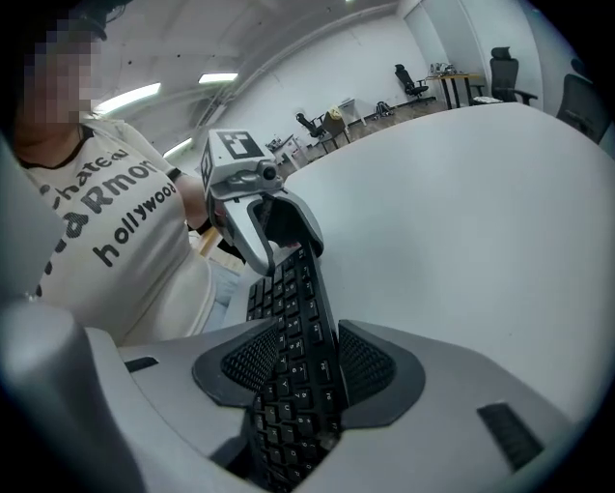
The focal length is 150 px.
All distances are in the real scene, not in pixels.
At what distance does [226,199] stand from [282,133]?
5.270 m

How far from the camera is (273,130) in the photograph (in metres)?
3.910

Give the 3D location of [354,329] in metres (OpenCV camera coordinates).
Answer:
(0.029, 0.051, 0.081)

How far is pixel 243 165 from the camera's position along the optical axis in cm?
16.1

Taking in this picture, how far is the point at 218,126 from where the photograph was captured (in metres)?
3.867

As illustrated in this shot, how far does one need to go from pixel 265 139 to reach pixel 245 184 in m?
5.503

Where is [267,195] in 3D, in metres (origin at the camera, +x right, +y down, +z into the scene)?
(-0.053, -0.068, 0.185)

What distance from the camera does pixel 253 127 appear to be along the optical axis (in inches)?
152.68

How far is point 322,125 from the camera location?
1807mm

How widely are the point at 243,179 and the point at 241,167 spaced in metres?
0.018

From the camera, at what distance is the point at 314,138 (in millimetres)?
3971

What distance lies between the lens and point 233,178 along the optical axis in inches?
6.12

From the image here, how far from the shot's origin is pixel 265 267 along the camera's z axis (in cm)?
13.2

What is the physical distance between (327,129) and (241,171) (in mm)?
2427
